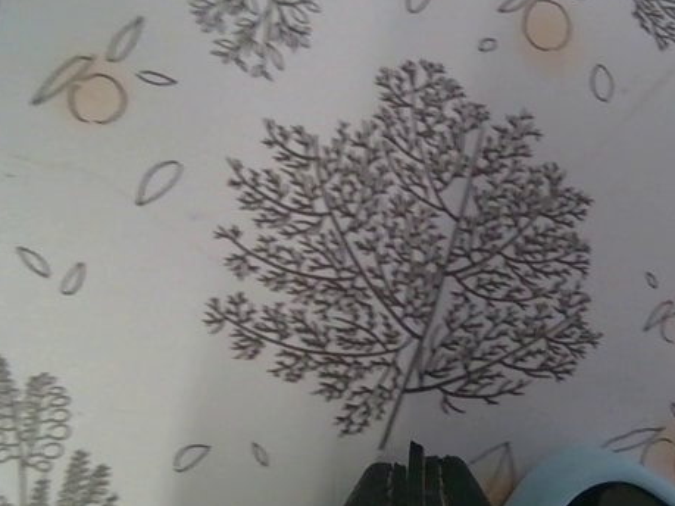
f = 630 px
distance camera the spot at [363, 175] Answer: 9.9 centimeters.
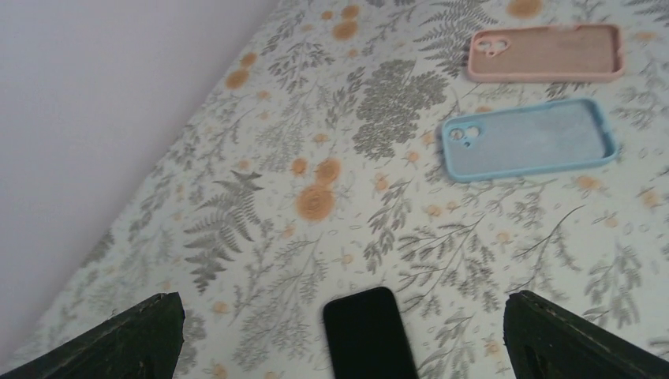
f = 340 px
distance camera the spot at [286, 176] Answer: 41.7 centimeters.
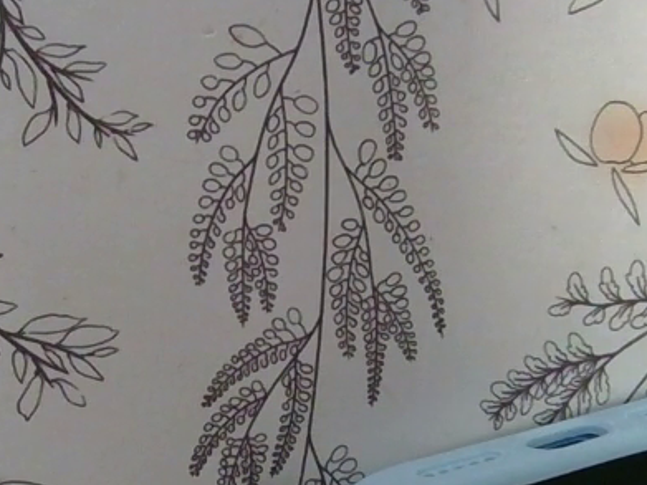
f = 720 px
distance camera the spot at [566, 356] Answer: 11.0 centimeters.
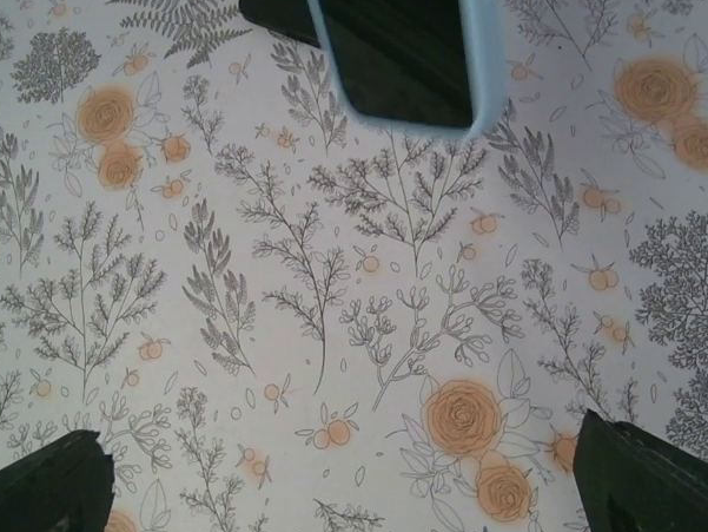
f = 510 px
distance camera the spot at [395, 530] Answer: 25.2 centimeters.
